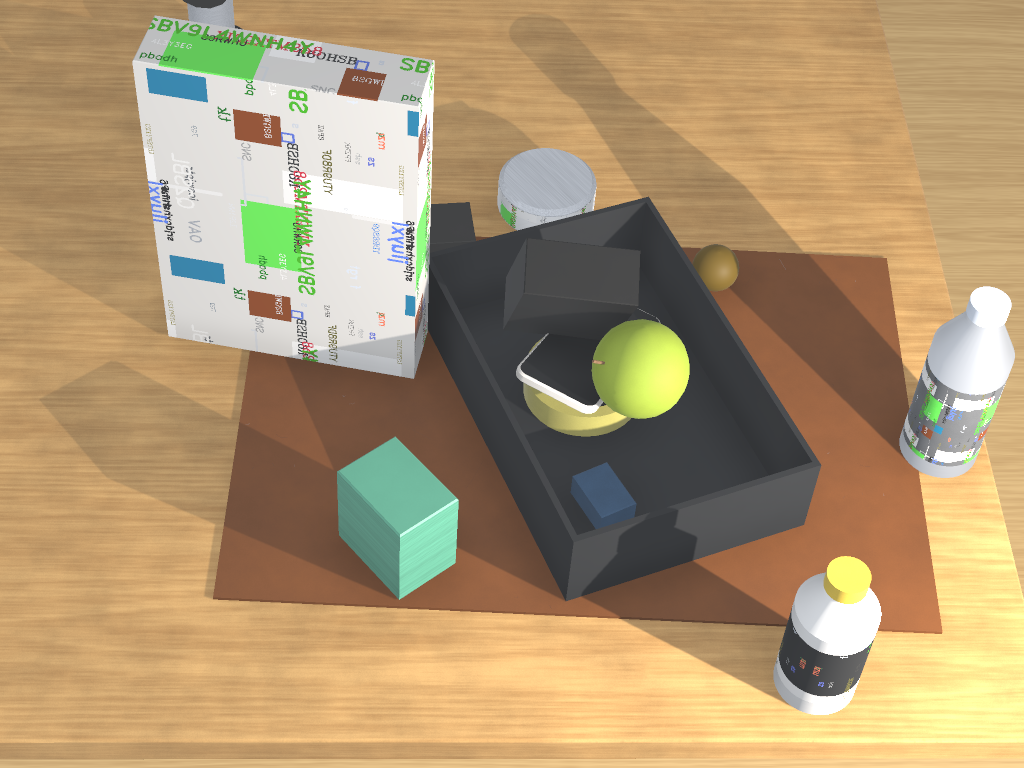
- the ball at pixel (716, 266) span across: 0.1 ft
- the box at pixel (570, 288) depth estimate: 4.6 ft
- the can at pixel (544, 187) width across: 0.3 ft
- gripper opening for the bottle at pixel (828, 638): 0.2 ft
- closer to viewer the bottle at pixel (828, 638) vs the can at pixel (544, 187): The bottle
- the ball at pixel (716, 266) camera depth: 5.1 ft
